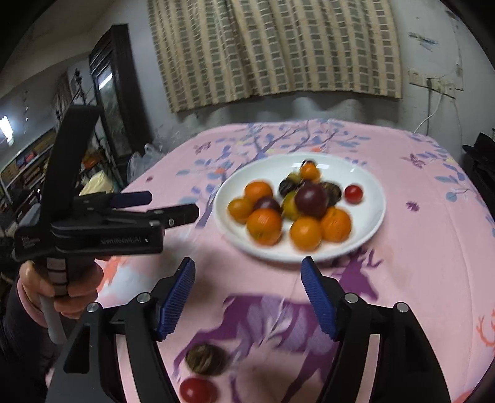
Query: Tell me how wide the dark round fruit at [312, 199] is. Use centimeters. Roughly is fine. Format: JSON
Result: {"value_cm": 4}
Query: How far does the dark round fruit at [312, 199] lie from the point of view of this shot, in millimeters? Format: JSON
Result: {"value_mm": 201}
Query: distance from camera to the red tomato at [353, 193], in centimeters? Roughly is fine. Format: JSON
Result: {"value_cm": 24}
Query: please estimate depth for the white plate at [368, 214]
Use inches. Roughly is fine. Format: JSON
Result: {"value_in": 9}
